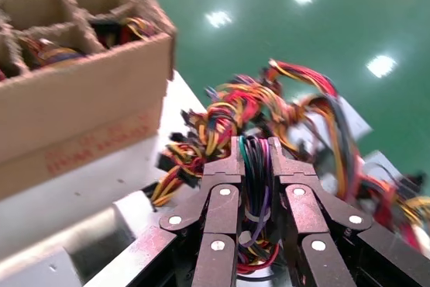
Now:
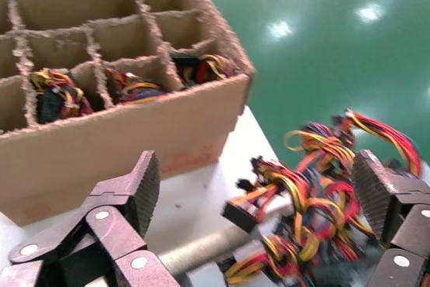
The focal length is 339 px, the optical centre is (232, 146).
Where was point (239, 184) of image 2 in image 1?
[172, 138]
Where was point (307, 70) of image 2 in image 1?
[247, 52]
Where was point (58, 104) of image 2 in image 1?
out of view
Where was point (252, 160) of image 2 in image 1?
[183, 114]
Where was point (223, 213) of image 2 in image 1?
[158, 165]
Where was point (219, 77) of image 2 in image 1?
[141, 38]
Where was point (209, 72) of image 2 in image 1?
[132, 36]
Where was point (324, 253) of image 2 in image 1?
[250, 180]
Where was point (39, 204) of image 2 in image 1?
out of view
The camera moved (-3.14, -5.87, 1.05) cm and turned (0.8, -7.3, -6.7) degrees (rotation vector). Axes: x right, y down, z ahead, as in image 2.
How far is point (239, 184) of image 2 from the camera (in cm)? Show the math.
Match in image 1: (172, 138)
Lens distortion: small
With the camera's turn undone = (172, 138) rotated by (-0.8, 7.3, 6.7) degrees = (217, 138)
Parallax in y = 138 − 184 = -46 px
Pixels from centre = 138 − 146 = -8 px
Depth = (focal length × move down − pixels from centre × move ahead) ÷ parallax = (339 × (-5.87) − (-8) × 1.05) ÷ (-46) = (-1989.93 − (-8.4)) ÷ (-46) = -1981.53 ÷ (-46) = 43.1 cm
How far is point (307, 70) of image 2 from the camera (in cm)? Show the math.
Match in image 1: (247, 52)
Lens distortion: small
With the camera's turn undone = (247, 52) rotated by (-0.8, 7.3, 6.7) degrees = (301, 61)
Parallax in y = 61 − 70 = -9 px, too small to triangulate
Depth ≈ 195.0 cm
